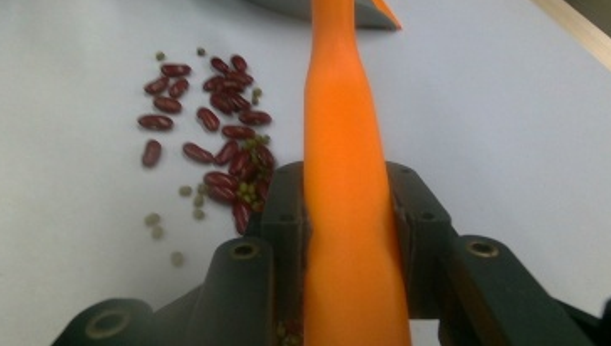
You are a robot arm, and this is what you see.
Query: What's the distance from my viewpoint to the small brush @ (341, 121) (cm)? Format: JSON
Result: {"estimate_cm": 8.8}
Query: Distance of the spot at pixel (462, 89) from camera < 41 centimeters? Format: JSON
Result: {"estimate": true}
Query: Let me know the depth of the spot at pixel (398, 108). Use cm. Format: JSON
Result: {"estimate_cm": 22.3}
